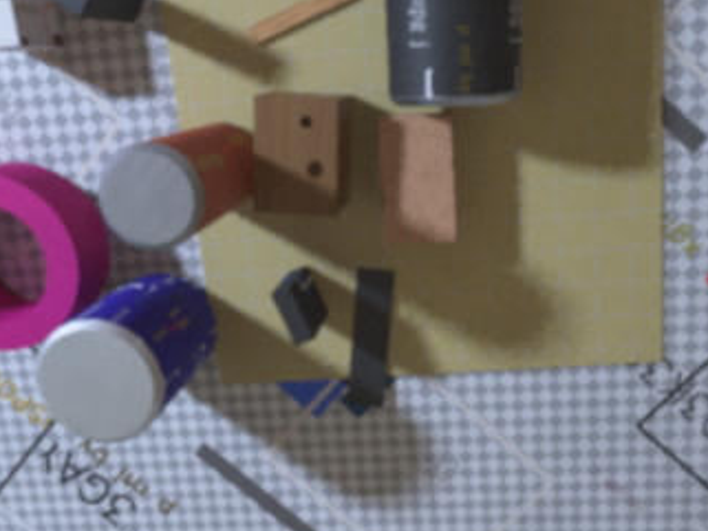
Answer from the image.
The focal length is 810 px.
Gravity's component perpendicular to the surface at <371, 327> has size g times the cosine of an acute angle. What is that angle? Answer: approximately 0 degrees
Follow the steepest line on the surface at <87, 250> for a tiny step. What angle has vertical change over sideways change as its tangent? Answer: approximately 90 degrees
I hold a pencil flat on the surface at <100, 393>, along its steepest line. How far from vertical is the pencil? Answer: approximately 90 degrees
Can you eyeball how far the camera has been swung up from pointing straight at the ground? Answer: approximately 16 degrees
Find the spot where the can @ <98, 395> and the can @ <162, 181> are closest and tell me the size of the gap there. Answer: approximately 55 millimeters
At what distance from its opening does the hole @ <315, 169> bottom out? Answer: approximately 6 millimeters
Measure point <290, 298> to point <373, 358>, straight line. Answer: approximately 88 millimeters
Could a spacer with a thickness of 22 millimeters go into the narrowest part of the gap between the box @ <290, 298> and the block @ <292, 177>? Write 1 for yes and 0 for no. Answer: 1
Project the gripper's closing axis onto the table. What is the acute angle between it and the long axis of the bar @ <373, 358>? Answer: approximately 87 degrees
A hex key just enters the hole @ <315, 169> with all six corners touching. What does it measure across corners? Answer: approximately 10 millimeters
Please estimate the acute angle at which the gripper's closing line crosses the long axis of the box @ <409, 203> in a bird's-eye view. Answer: approximately 85 degrees
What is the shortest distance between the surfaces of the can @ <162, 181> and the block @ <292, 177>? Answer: approximately 5 millimeters
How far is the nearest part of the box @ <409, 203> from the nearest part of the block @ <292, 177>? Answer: approximately 18 millimeters
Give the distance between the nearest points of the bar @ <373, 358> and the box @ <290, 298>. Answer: approximately 16 millimeters
